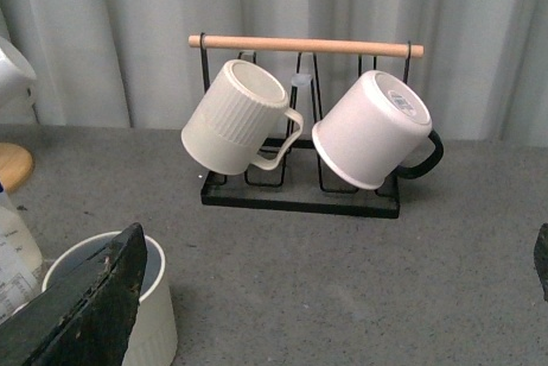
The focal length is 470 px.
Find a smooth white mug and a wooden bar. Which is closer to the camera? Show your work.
Smooth white mug: pixel (246, 100), depth ≈ 44.7 cm
Wooden bar: pixel (214, 40), depth ≈ 51.5 cm
Comparison: 44.7 < 51.5
Closer: smooth white mug
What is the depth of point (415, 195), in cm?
56.2
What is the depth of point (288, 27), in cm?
61.5
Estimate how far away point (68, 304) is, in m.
0.073
